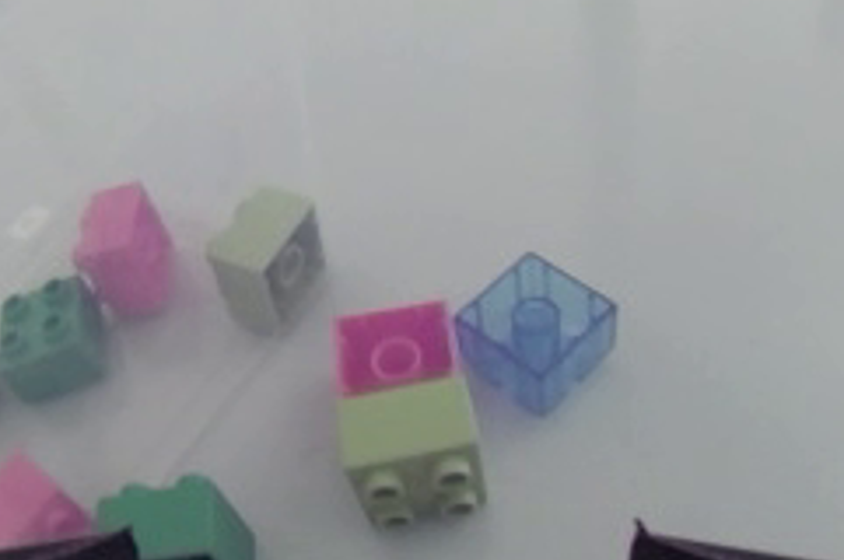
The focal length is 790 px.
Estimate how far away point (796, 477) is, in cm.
18.5
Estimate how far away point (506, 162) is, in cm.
27.6
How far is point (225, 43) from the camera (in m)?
0.170
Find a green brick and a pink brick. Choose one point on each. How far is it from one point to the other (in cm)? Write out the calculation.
Green brick: at (407, 453), depth ~ 17.8 cm
Pink brick: at (19, 512), depth ~ 17.0 cm
Gap in the image plane ~ 9.2 cm
Depth gap = 17.8 - 17.0 = 0.8 cm
Total distance = sqrt(gap in the image plane**2 + depth gap**2) = sqrt(9.2**2 + 0.8**2) = 9.2 cm
